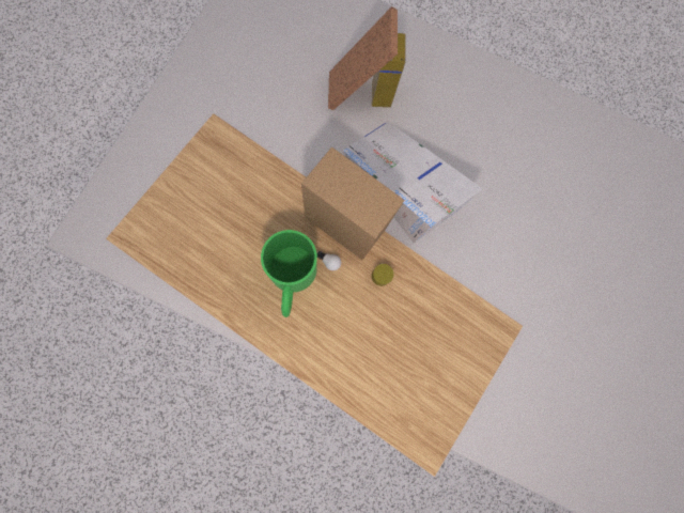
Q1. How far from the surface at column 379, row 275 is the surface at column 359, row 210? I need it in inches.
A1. 5 inches.

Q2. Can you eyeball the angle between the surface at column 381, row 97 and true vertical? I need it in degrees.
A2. 0 deg.

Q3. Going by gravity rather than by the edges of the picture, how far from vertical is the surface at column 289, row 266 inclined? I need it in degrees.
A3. 90 deg.

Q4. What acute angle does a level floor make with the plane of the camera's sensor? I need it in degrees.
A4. 11 deg.

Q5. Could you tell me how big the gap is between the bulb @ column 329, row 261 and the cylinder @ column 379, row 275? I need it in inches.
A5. 2 inches.

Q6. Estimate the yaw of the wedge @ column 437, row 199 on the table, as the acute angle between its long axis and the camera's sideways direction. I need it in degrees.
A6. 54 deg.

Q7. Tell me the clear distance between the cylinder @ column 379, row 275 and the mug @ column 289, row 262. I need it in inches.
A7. 3 inches.

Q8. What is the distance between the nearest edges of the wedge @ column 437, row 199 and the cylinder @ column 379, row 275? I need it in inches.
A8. 2 inches.

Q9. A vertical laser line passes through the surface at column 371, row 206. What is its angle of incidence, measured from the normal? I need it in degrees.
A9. 0 deg.

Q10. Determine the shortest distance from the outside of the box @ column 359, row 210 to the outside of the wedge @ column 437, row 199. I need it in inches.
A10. 1 inch.

